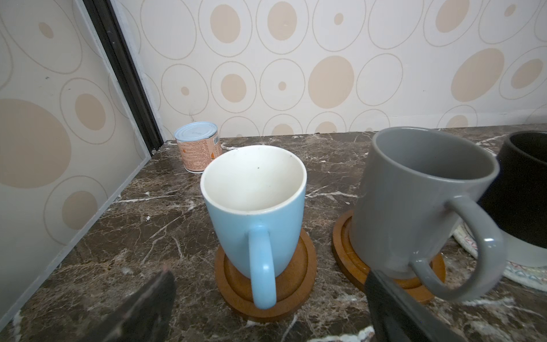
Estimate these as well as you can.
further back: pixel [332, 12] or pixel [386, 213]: pixel [332, 12]
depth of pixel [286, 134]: 50.2 cm
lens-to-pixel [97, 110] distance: 35.0 cm
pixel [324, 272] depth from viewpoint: 20.4 cm
